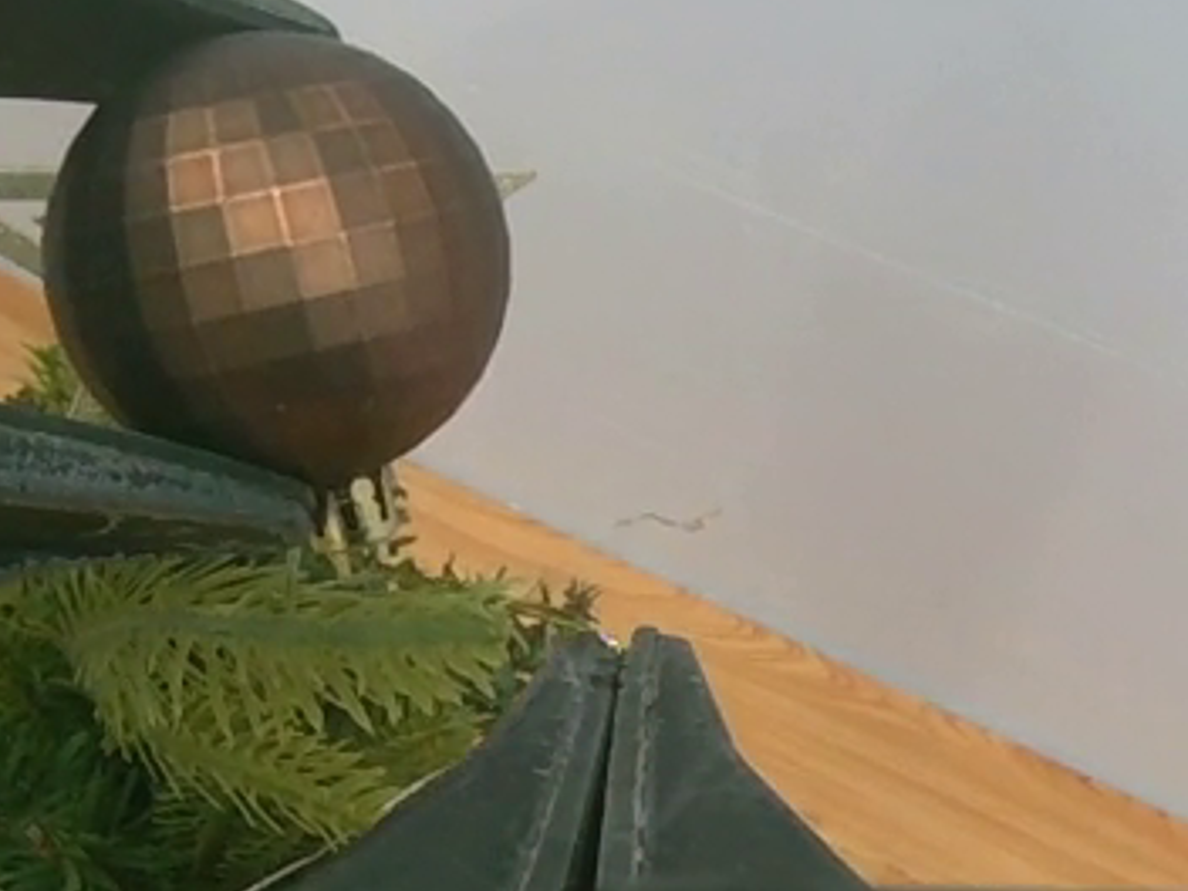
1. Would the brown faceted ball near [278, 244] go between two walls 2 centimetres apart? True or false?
False
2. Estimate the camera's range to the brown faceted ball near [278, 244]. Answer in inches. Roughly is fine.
5
